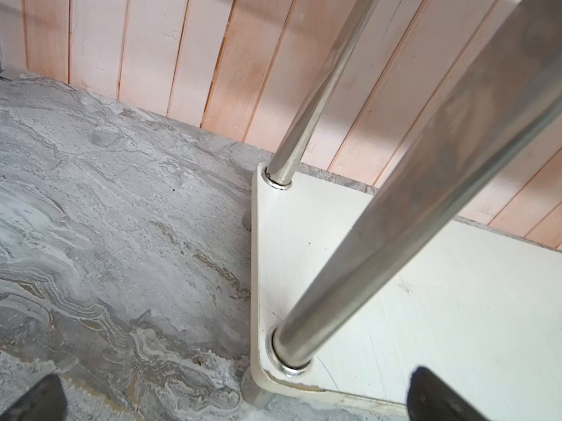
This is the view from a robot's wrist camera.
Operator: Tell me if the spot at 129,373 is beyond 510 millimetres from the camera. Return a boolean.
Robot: false
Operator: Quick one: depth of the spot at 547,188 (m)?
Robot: ~0.567 metres
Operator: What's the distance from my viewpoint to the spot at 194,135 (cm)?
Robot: ~43.6 centimetres
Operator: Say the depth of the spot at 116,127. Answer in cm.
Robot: ~38.7 centimetres
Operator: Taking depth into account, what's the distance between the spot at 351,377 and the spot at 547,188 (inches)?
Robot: ~19.9 inches
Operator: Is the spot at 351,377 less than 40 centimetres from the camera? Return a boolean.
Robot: true
